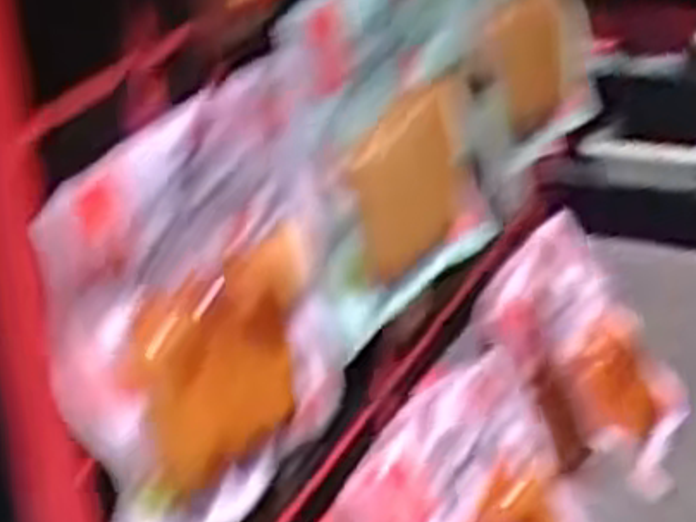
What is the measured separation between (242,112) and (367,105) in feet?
0.442

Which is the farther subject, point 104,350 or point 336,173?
point 336,173

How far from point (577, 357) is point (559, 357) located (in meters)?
0.011

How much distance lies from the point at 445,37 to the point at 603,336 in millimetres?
268

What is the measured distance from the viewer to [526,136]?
688 mm

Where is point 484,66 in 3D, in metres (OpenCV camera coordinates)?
(0.065, -0.094, 0.638)

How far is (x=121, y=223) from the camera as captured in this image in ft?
1.176

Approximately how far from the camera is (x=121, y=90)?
369mm

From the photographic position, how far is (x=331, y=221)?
501 millimetres

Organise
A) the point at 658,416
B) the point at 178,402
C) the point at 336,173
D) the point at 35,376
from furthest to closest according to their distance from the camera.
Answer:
the point at 658,416 → the point at 336,173 → the point at 178,402 → the point at 35,376

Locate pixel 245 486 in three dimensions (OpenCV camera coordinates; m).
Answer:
(-0.035, 0.077, 0.431)

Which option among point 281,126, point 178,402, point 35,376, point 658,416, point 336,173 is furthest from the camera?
point 658,416

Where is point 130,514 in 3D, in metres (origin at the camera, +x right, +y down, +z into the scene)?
(-0.067, 0.078, 0.386)

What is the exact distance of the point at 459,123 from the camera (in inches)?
23.86

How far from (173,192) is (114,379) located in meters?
0.059

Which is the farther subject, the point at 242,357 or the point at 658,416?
the point at 658,416

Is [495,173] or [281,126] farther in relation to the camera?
[495,173]

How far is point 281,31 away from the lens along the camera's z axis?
1.532 ft

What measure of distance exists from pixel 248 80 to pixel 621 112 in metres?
2.378

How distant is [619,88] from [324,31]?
228.7 cm

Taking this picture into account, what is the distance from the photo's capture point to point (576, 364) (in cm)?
73.1

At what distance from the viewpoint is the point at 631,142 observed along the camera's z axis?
2.751 metres

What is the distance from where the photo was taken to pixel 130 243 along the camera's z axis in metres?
0.366
